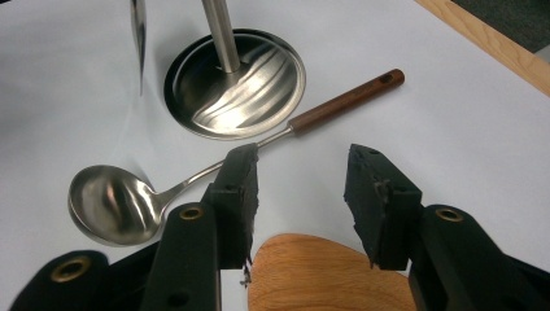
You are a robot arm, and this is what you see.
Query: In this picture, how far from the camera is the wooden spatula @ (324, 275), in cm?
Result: 20.5 cm
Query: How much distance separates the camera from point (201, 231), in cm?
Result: 6.5 cm
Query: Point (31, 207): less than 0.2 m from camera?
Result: Nope
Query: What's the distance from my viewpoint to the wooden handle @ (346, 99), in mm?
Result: 262 mm
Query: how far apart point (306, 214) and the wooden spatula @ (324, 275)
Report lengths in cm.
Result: 4.9 cm
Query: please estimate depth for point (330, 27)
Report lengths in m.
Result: 0.328 m
